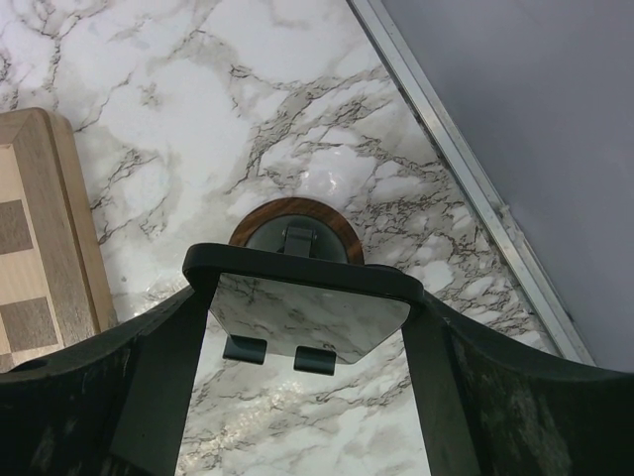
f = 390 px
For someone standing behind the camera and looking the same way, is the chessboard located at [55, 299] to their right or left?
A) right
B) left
B
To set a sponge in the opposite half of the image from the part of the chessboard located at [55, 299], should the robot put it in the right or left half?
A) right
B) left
A
